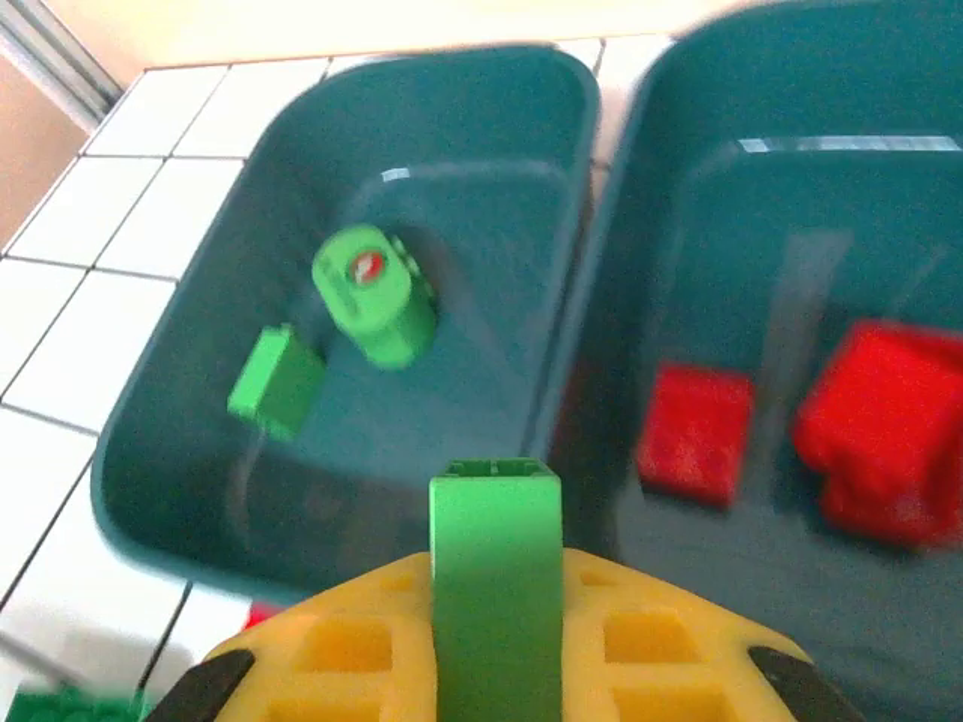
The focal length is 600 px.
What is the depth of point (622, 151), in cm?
21.1
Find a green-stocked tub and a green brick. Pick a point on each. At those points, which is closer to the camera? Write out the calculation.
Green-stocked tub: pixel (167, 498), depth: about 23.3 cm
Green brick: pixel (497, 564), depth: about 6.5 cm
Depths: 6.5 < 23.3
Closer: green brick
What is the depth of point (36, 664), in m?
0.260
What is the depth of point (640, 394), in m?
0.230
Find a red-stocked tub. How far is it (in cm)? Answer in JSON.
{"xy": [903, 211], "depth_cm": 23.6}
